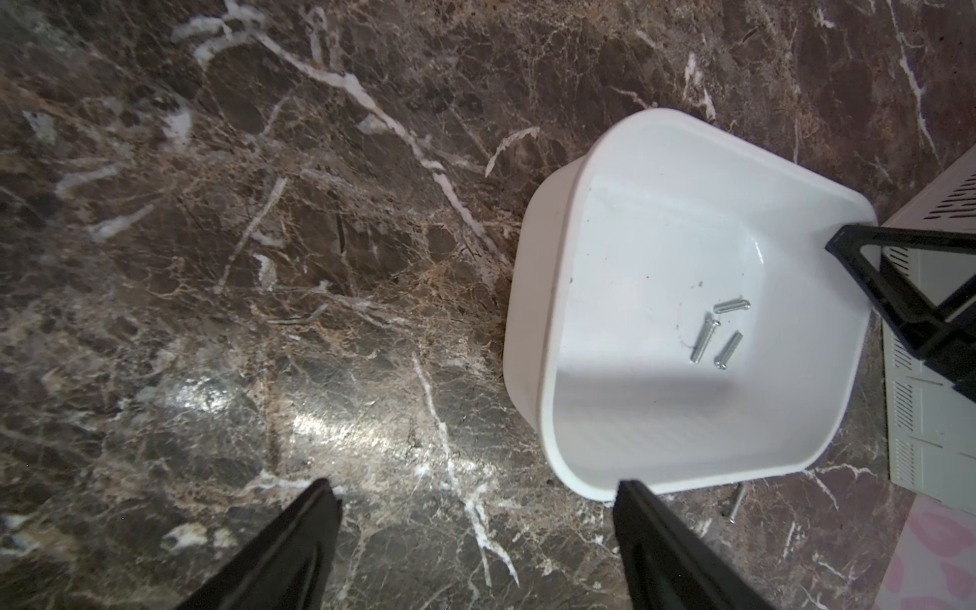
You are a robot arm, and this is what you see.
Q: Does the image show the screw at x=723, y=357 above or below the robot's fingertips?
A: In the image, the screw at x=723, y=357 is above the robot's fingertips.
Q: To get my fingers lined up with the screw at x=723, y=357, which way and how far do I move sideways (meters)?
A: From here, 0.193m right.
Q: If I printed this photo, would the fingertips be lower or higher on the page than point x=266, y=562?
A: The fingertips are higher in the photo.
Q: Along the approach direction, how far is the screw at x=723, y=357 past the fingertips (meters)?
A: Approximately 0.158m.
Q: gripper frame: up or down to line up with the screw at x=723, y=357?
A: Go down.
